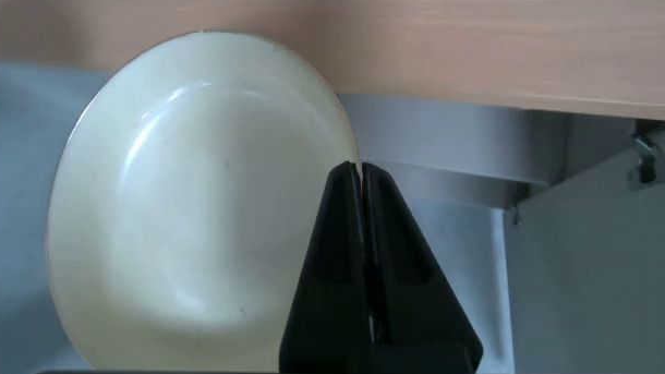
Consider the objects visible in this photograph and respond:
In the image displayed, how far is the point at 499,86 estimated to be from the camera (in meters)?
0.215

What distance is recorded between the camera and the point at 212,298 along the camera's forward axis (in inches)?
7.64

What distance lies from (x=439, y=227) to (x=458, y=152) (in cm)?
40.5

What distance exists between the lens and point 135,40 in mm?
277

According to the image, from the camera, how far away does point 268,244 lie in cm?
19.3

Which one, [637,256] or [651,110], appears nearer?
[651,110]

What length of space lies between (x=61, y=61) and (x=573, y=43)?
37.4cm

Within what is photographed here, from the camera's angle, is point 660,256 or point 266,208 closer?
point 266,208

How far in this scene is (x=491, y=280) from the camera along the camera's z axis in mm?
892

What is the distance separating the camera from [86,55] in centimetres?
28.3

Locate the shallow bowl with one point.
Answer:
(197, 196)

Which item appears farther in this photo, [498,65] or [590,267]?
[590,267]

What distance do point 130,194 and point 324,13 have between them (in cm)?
17.5

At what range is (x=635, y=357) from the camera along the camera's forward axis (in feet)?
1.044

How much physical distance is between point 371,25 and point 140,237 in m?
0.199

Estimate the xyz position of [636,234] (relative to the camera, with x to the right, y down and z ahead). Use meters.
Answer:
(0.268, 0.042, 0.313)

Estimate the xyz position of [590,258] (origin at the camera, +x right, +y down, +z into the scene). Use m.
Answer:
(0.290, 0.081, 0.400)

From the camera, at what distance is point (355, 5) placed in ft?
0.809
